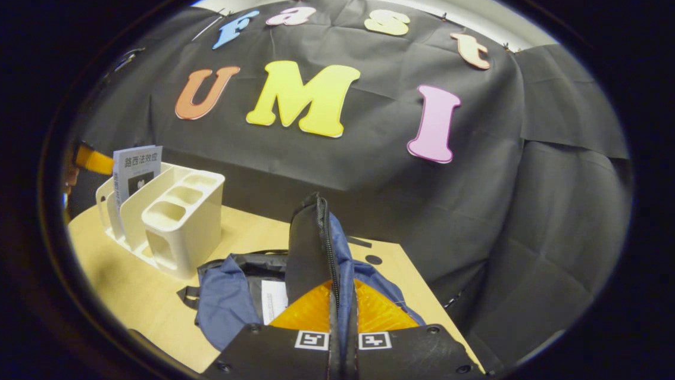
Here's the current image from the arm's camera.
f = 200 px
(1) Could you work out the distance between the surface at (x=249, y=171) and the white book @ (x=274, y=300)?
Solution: The actual distance between the surface at (x=249, y=171) and the white book @ (x=274, y=300) is close to 507 mm.
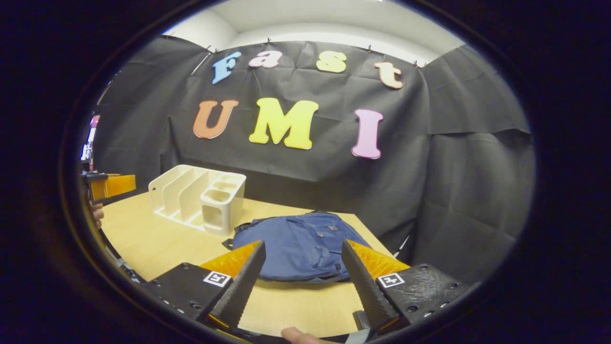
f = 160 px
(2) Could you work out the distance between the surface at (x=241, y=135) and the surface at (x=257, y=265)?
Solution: The actual distance between the surface at (x=241, y=135) and the surface at (x=257, y=265) is close to 864 mm.
